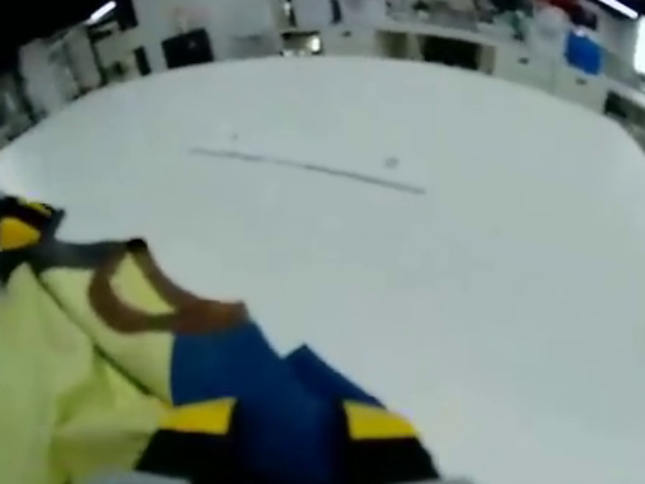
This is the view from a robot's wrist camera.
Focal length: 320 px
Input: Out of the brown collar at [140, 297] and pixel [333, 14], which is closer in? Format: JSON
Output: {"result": "brown collar at [140, 297]"}
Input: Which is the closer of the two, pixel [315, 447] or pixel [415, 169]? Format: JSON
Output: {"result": "pixel [315, 447]"}
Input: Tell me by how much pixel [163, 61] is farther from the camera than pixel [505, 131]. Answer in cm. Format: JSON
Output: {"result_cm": 204.1}
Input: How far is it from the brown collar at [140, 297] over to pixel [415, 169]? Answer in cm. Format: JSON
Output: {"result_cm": 26.3}
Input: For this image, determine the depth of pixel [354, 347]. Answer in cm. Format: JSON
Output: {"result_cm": 16.4}
